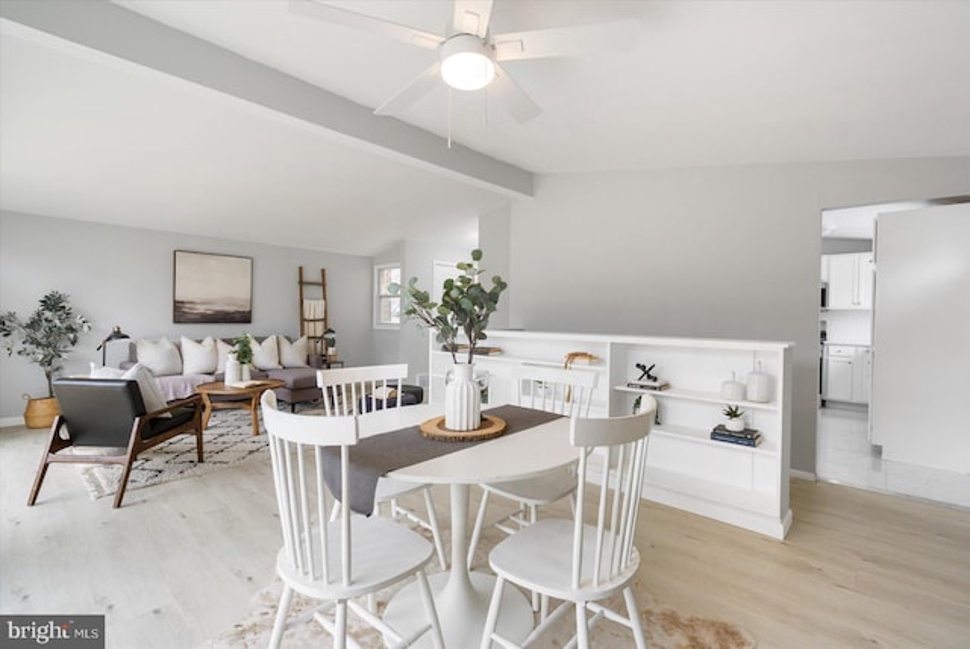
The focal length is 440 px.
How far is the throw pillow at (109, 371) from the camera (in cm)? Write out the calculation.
Edge pixels: (90, 369), (122, 376)
Physical size ~ 24.6 cm
Size in pixels = sqrt((122 - 90)**2 + (376 - 369)**2) = 33 px
Distance from the camera = focal length * physical size / size in pixels = 440 * 24.6 / 33 = 328.0 cm
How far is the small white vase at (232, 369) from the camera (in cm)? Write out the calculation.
Edge pixels: (232, 353), (231, 386)
Physical size ~ 33.3 cm
Size in pixels = sqrt((232 - 231)**2 + (386 - 353)**2) = 33 px
Distance from the camera = focal length * physical size / size in pixels = 440 * 33.3 / 33 = 444.0 cm
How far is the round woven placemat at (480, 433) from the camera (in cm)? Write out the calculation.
Edge pixels: (419, 430), (507, 427)
Physical size ~ 34.8 cm
Size in pixels = sqrt((507 - 419)**2 + (430 - 427)**2) = 88 px
Distance from the camera = focal length * physical size / size in pixels = 440 * 34.8 / 88 = 174.0 cm
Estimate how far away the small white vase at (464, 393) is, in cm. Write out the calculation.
Edge pixels: (462, 362), (462, 431)
Physical size ~ 28.1 cm
Size in pixels = 431 - 362 = 69 px
Distance from the camera = focal length * physical size / size in pixels = 440 * 28.1 / 69 = 179.2 cm
